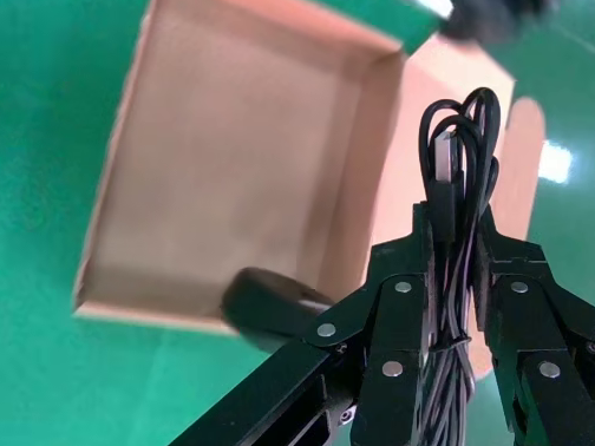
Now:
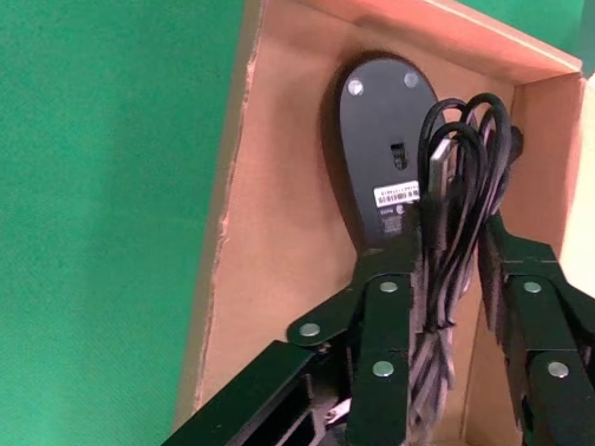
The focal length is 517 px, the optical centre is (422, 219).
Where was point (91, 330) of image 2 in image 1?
[43, 178]
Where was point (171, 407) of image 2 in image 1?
[91, 240]
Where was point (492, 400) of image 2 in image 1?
[335, 285]
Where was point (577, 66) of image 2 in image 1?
[400, 48]
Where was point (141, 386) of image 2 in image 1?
[72, 221]
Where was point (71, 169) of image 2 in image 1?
[42, 77]
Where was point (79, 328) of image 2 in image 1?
[36, 175]
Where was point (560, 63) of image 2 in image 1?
[385, 44]
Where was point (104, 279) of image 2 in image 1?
[55, 148]
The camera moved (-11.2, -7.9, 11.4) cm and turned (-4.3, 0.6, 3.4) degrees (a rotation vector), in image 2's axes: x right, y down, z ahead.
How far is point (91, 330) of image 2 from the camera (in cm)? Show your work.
Same point in image 1: (43, 178)
Lens distortion: small
With the camera's turn undone = (43, 178) rotated by (4.3, -0.6, -3.4) degrees = (29, 161)
Shift in y = 161 − 330 = -169 px
Pixels from centre = 161 − 219 = -58 px
Depth = (focal length × move down − pixels from centre × move ahead) / shift = (517 × (-7.9) − (-58) × 11.4) / (-169) = (-4084.3 − (-661.2)) / (-169) = -3423.1 / (-169) = 20.3 cm
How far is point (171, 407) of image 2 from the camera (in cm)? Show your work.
Same point in image 1: (91, 240)
Lens distortion: small
With the camera's turn undone = (91, 240) rotated by (4.3, -0.6, -3.4) degrees = (85, 221)
Shift in y = 221 − 407 = -186 px
Pixels from centre = 221 − 219 = 2 px
Depth = (focal length × move down − pixels from centre × move ahead) / shift = (517 × (-7.9) − 2 × 11.4) / (-186) = (-4084.3 − 22.8) / (-186) = -4107.1 / (-186) = 22.1 cm
